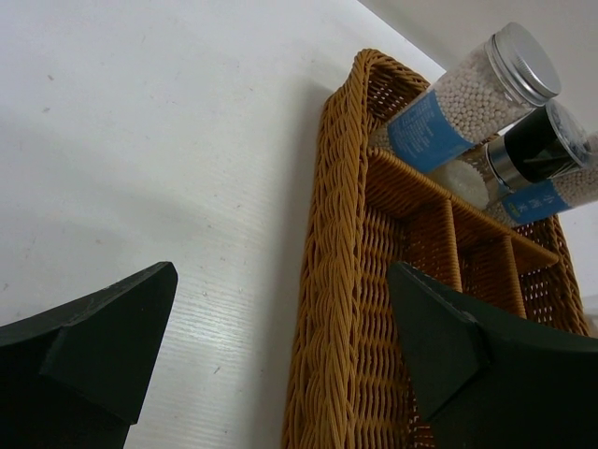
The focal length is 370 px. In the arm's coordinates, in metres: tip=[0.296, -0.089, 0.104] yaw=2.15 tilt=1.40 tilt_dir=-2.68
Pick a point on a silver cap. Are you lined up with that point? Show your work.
Silver cap: pixel (519, 61)
Going straight down, the gripper lands at: (201, 318)
Offset right in the picture ≈ 0.128 m
Offset up in the picture ≈ 0.141 m
Picture right, in the arm's axes = (cos(yaw), sin(yaw)) = (cos(2.15), sin(2.15)) = (-0.547, 0.837)
Picture up, in the arm's axes = (-sin(yaw), cos(yaw)) = (-0.837, -0.547)
Move = offset right · picture right + offset up · picture up = 0.128 · (-0.547, 0.837) + 0.141 · (-0.837, -0.547) = (-0.188, 0.030) m
Target = tip + move = (0.296, -0.089) + (-0.188, 0.030) = (0.108, -0.059) m
Distance to move = √((-0.188)² + 0.030²) = 0.190 m
Lined up (within 0.02 m)? 0.190 ≥ 0.02, so no
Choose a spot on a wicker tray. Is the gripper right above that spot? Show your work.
Wicker tray: pixel (378, 212)
Going straight down, the gripper lands at: (201, 318)
Offset right in the picture ≈ 0.145 m
Offset up in the picture ≈ 0.110 m
Picture right, in the arm's axes = (cos(yaw), sin(yaw)) = (cos(2.15), sin(2.15)) = (-0.547, 0.837)
Picture up, in the arm's axes = (-sin(yaw), cos(yaw)) = (-0.837, -0.547)
Move = offset right · picture right + offset up · picture up = 0.145 · (-0.547, 0.837) + 0.110 · (-0.837, -0.547) = (-0.171, 0.061) m
Target = tip + move = (0.296, -0.089) + (-0.171, 0.061) = (0.125, -0.028) m
Distance to move = √((-0.171)² + 0.061²) = 0.182 m
Lined up (within 0.02 m)? 0.182 ≥ 0.02, so no
